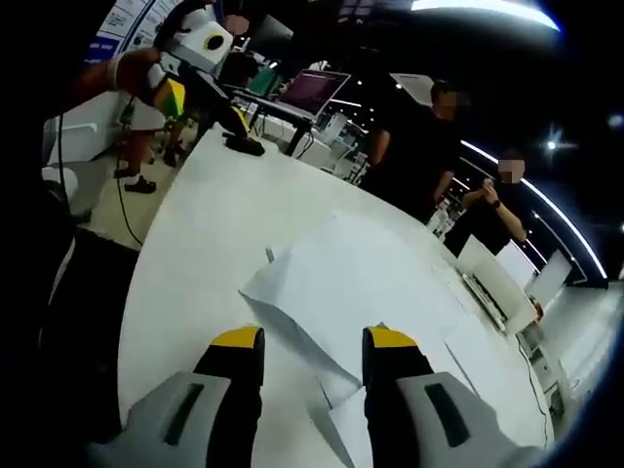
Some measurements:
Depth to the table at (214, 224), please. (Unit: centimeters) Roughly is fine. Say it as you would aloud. Nineteen centimetres.
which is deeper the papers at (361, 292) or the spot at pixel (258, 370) The papers at (361, 292).
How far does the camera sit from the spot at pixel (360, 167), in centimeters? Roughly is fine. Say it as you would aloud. Four hundred forty-four centimetres.
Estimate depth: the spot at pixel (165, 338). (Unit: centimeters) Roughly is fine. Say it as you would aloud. Eight centimetres.
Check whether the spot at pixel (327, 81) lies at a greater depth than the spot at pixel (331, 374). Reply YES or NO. YES.
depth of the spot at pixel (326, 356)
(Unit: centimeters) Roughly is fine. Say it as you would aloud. Thirteen centimetres.
